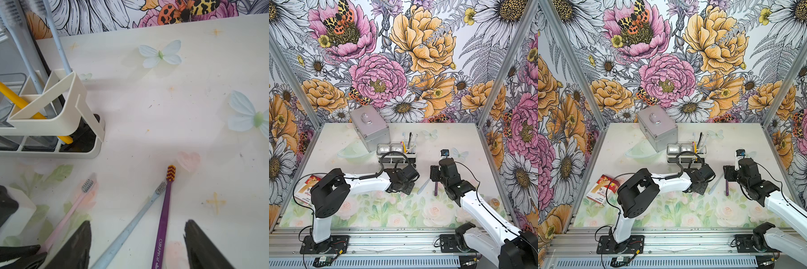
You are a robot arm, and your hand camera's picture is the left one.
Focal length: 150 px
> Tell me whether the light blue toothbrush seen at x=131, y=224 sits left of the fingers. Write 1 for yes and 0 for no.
1
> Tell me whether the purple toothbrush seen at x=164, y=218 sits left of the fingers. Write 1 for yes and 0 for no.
0
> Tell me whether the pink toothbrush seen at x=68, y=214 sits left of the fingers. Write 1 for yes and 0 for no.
1
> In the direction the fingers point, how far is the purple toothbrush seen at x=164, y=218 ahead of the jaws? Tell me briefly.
Estimated 8 centimetres.
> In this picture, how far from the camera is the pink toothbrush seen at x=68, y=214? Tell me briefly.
Depth: 24 centimetres.
